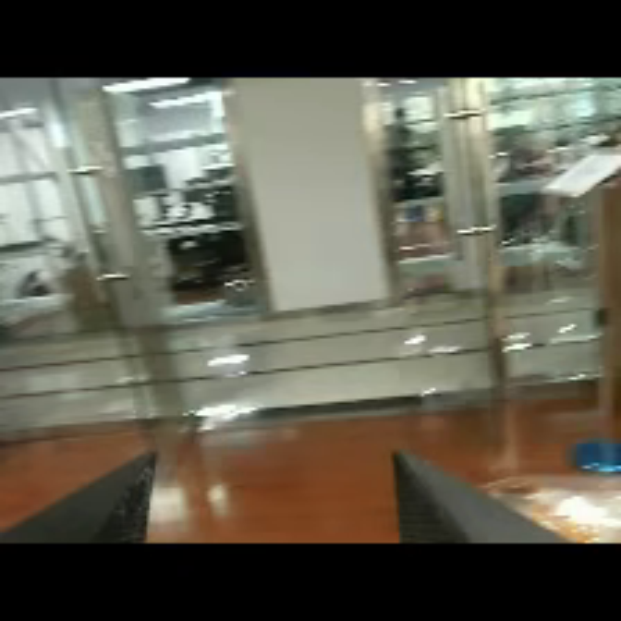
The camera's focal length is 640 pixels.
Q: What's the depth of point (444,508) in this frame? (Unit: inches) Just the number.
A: 6.2
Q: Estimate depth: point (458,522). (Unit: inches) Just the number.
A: 5.9
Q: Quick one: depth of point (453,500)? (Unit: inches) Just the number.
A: 6.1
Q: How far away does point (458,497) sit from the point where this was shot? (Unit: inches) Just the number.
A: 6.2
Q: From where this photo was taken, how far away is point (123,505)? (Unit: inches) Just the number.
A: 6.4
